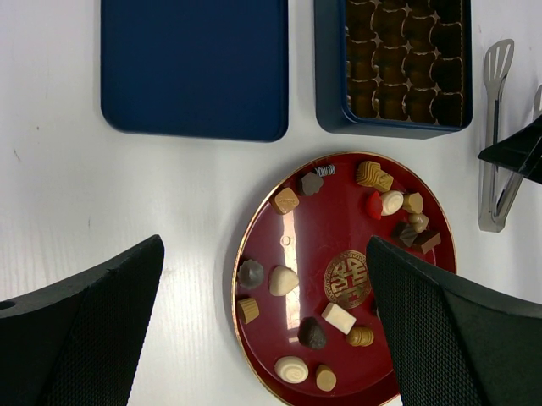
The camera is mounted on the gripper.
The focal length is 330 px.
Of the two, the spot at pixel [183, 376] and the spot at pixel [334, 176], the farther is the spot at pixel [334, 176].
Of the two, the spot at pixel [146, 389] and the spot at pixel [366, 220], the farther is the spot at pixel [366, 220].
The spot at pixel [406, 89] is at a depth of 14.9 inches.
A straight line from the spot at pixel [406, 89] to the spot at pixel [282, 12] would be 6.5 inches long.
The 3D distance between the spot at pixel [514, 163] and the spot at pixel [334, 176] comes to 9.2 inches.
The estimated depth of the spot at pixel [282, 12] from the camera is 14.7 inches.
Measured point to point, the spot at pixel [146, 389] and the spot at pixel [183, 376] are 1.4 inches apart.
